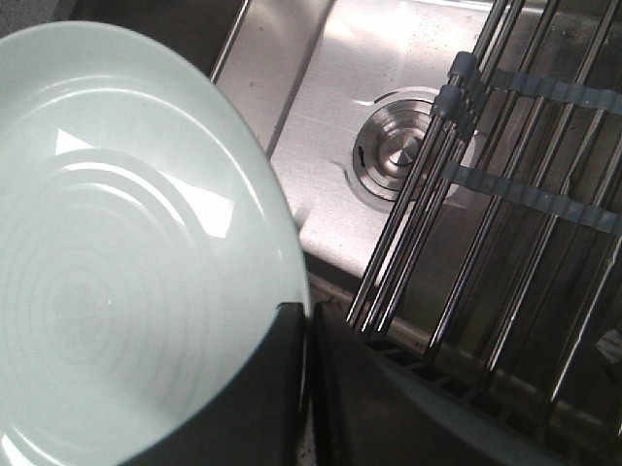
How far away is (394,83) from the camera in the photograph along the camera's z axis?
518 mm

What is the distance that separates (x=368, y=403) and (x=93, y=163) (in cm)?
12.5

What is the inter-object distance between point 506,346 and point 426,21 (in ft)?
1.178

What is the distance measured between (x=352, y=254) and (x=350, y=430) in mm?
434

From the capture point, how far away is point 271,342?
9.3 centimetres

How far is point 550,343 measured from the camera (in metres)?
0.409

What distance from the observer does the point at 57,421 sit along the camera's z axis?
153 mm

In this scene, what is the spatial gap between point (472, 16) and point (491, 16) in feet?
0.716

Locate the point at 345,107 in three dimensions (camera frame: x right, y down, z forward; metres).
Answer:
(0.037, -0.125, 0.539)

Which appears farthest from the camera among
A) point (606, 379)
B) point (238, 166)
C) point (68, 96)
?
point (606, 379)

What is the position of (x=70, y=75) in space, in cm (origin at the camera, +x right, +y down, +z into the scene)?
(-7.8, -4.6, 15.6)

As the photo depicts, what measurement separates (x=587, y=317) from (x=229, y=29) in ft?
1.649

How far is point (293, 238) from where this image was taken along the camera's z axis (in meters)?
0.130

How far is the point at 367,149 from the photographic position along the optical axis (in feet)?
1.693

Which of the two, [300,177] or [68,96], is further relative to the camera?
[300,177]

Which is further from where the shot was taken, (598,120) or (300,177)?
(300,177)

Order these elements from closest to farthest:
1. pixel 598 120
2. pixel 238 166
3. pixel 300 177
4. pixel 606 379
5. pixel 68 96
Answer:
pixel 238 166
pixel 68 96
pixel 598 120
pixel 606 379
pixel 300 177

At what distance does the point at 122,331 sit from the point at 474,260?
0.786 ft

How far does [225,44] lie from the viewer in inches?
23.83

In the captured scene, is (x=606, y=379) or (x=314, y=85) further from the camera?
(x=314, y=85)

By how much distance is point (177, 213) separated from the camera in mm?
146

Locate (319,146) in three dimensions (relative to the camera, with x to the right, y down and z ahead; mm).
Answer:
(8, -82, 544)

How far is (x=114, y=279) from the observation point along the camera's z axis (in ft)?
0.494
